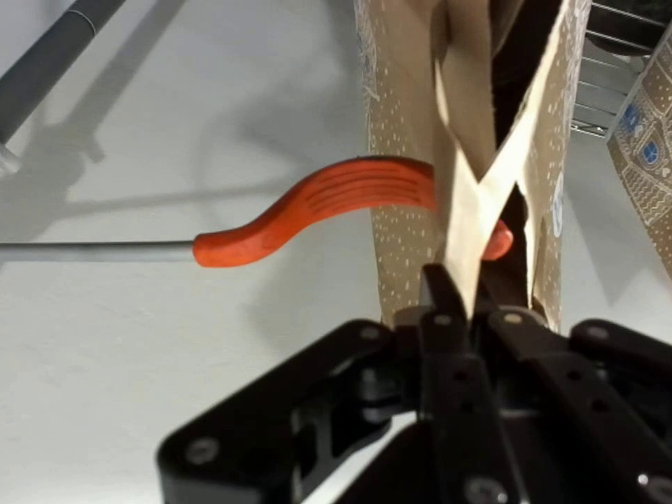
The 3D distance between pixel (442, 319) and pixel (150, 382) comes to 377 millimeters.
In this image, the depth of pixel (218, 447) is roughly 88 millimeters.
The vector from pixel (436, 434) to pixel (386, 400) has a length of 42 millimeters.
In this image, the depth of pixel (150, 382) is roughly 445 millimeters.
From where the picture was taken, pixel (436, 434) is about 82 millimeters away.
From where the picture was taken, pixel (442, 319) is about 129 millimeters away.
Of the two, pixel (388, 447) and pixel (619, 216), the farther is pixel (619, 216).
